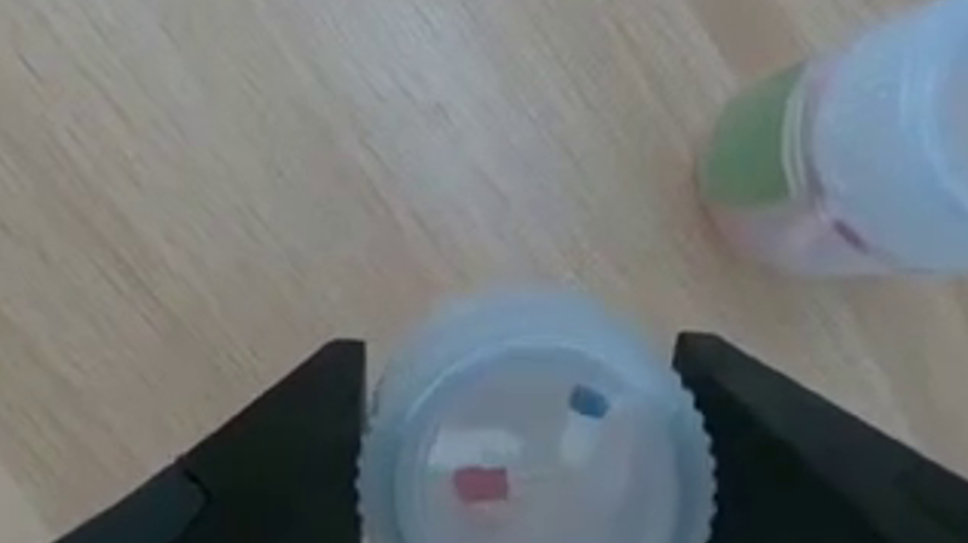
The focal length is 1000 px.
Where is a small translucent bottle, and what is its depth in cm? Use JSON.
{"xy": [532, 480], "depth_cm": 9.0}
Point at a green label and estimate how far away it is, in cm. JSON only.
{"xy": [752, 144], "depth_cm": 14.1}
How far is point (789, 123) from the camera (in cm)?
12.7
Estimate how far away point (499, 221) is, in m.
0.162
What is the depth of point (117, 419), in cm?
16.0
